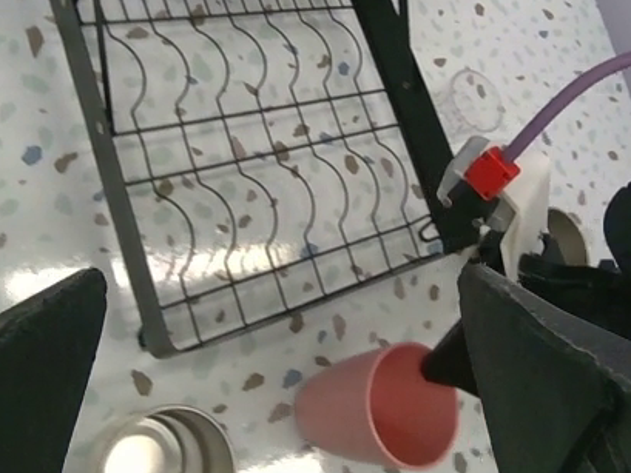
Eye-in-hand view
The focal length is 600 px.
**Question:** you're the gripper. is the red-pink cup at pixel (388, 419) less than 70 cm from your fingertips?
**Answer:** yes

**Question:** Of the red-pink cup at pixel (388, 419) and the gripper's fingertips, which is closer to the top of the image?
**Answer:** the gripper's fingertips

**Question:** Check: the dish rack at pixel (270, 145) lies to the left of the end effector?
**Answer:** yes

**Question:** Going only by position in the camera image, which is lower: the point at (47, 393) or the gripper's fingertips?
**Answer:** the point at (47, 393)

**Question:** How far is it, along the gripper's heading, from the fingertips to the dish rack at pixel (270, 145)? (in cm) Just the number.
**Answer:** 28.2

